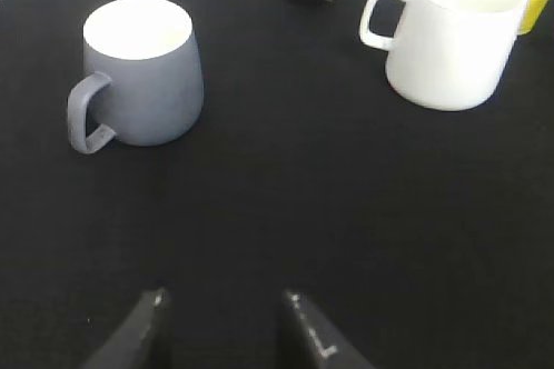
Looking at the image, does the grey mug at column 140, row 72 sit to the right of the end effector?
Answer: no
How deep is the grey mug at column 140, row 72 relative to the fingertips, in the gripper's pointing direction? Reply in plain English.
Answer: The gripper's remaining advance to be level with the grey mug at column 140, row 72 is 25.5 centimetres.
